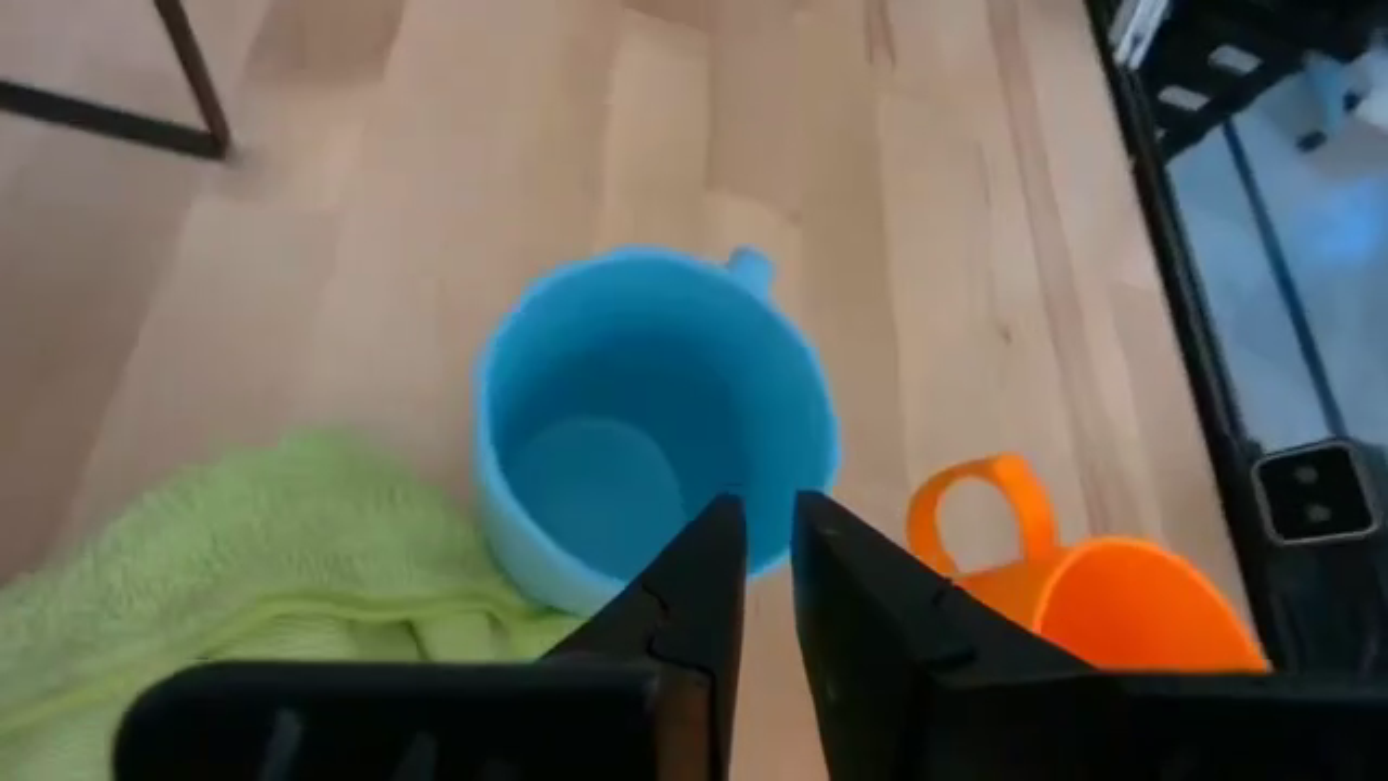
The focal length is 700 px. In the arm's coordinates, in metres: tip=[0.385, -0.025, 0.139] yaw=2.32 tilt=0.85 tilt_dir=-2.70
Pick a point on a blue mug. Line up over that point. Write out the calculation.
Blue mug: at (649, 434)
Going straight down, the gripper lands at: (595, 635)
Error right in the picture ≈ 0.012 m
Error up in the picture ≈ 0.068 m
Picture right, in the arm's axes = (cos(yaw), sin(yaw)) = (cos(2.32), sin(2.32)) = (-0.681, 0.732)
Picture up, in the arm's axes = (-sin(yaw), cos(yaw)) = (-0.732, -0.681)
Move = error right × picture right + error up × picture up = 0.012 × (-0.681, 0.732) + 0.068 × (-0.732, -0.681) = (-0.058, -0.038) m
Goal = tip + move = (0.385, -0.025) + (-0.058, -0.038) = (0.327, -0.063) m
Distance to move = √((-0.058)² + (-0.038)²) = 0.069 m
Lined up before the move (within 0.02 m)? 0.069 ≥ 0.02, so no
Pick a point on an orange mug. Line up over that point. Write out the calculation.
Orange mug: at (1085, 597)
Going straight down, the gripper lands at: (595, 635)
Error right in the picture ≈ 0.146 m
Error up in the picture ≈ 0.009 m
Picture right, in the arm's axes = (cos(yaw), sin(yaw)) = (cos(2.32), sin(2.32)) = (-0.681, 0.732)
Picture up, in the arm's axes = (-sin(yaw), cos(yaw)) = (-0.732, -0.681)
Move = error right × picture right + error up × picture up = 0.146 × (-0.681, 0.732) + 0.009 × (-0.732, -0.681) = (-0.106, 0.101) m
Goal = tip + move = (0.385, -0.025) + (-0.106, 0.101) = (0.279, 0.076) m
Distance to move = √((-0.106)² + 0.101²) = 0.146 m
Lined up before the move (within 0.02 m)? 0.146 ≥ 0.02, so no
